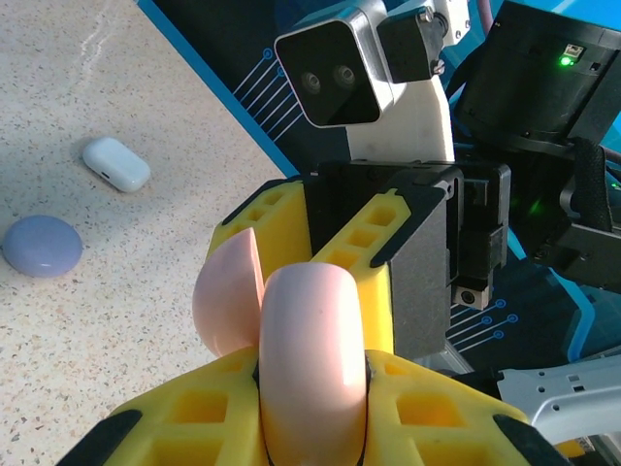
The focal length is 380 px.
Of the point at [506, 203] and the point at [277, 358], the one sitting further away is the point at [506, 203].
From the camera's viewpoint, the closer of the point at [270, 235] and the point at [237, 355] is the point at [237, 355].
Looking at the point at [491, 188] and the point at [135, 313], what sits nearer the lens is the point at [491, 188].
The distance from the camera to the point at [189, 237] is 40.5 centimetres.
Between the point at [189, 237] and the point at [237, 355], the distance is 34.3 centimetres.
The 3D distance between the point at [270, 235] and the point at [491, 188] comes to 8.6 centimetres.
